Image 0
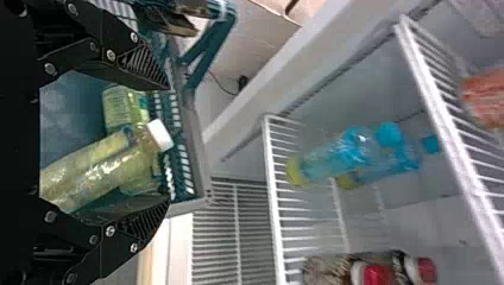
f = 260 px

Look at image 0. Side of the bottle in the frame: right.
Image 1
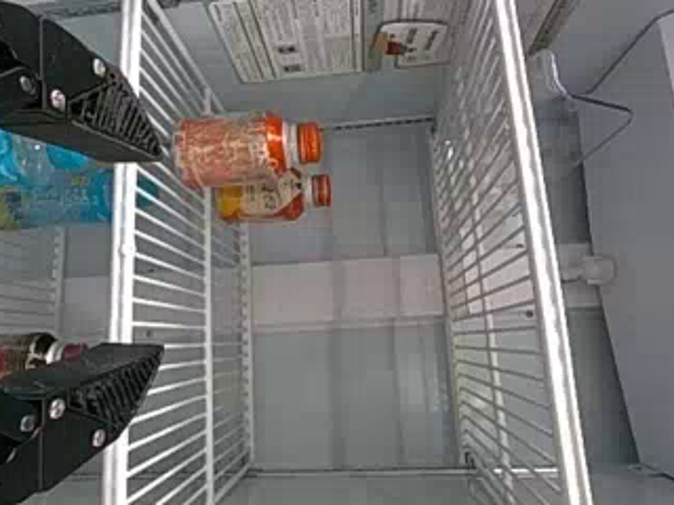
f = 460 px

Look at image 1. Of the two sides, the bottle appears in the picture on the left.
